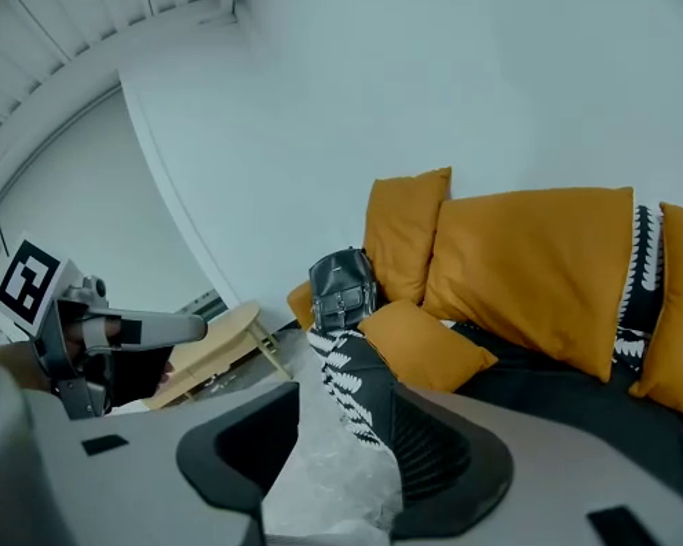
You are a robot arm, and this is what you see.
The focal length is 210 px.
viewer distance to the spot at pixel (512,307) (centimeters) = 37.7
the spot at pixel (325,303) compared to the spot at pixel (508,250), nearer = spot at pixel (508,250)
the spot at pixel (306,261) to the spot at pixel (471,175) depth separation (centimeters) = 92.6
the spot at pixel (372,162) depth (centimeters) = 93.7
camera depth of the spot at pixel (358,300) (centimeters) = 72.6
